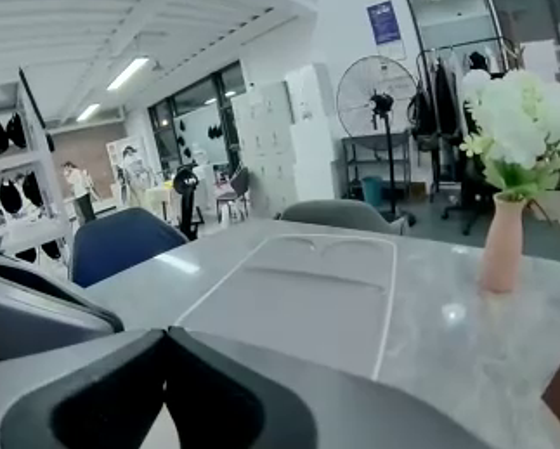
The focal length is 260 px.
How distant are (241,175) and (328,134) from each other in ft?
4.29

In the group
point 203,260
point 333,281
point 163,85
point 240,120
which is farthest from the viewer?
point 163,85

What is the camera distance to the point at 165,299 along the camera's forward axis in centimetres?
46.9

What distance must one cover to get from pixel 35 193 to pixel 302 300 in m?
1.91

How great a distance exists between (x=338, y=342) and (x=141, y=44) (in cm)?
403.3

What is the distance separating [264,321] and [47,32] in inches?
129.41

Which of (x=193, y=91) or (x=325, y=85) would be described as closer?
(x=325, y=85)

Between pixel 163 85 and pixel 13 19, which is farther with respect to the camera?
pixel 163 85

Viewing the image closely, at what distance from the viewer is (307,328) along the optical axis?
0.27m

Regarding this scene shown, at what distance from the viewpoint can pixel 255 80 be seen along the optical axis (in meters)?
3.73

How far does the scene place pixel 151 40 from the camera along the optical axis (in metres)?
2.78

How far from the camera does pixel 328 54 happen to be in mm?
3099

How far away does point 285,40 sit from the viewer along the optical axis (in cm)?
325.5

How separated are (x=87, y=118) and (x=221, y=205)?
292.4 centimetres

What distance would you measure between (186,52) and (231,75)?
87.1 cm

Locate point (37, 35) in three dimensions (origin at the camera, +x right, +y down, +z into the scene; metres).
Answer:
(-2.282, -1.998, 1.456)

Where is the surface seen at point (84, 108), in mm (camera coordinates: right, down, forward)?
(-3168, -2012, 3271)

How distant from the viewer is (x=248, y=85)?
380.3cm

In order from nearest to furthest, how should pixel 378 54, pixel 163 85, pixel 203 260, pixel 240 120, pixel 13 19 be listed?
pixel 203 260, pixel 13 19, pixel 378 54, pixel 240 120, pixel 163 85

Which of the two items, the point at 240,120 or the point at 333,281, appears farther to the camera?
the point at 240,120

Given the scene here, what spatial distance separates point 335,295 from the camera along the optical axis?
31.3 cm

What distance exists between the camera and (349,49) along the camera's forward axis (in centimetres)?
295.5

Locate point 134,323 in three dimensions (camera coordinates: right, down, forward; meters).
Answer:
(-0.240, 0.182, 0.395)
